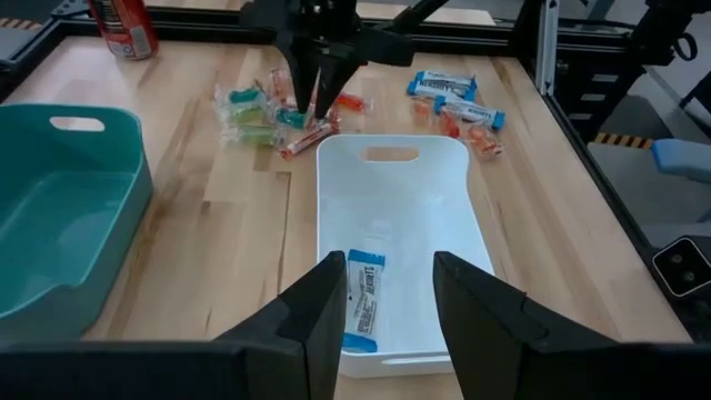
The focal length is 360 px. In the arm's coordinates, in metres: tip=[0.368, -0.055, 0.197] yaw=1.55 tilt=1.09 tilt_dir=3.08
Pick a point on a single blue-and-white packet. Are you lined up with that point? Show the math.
Single blue-and-white packet: pixel (363, 299)
Where the gripper would land if it went straight down: below the image
Error right in the image ≈ 0.008 m
Error up in the image ≈ 0.081 m
Image right, in the arm's axes = (cos(yaw), sin(yaw)) = (cos(1.55), sin(1.55)) = (0.021, 1.000)
Image up, in the arm's axes = (-sin(yaw), cos(yaw)) = (-1.000, 0.021)
Move = error right × image right + error up × image up = 0.008 × (0.021, 1.000) + 0.081 × (-1.000, 0.021) = (-0.081, 0.010) m
New position = tip + move = (0.368, -0.055) + (-0.081, 0.010) = (0.287, -0.045) m
Distance to move = √((-0.081)² + 0.010²) = 0.082 m
Lined up (within 0.02 m)? 0.082 ≥ 0.02, so no
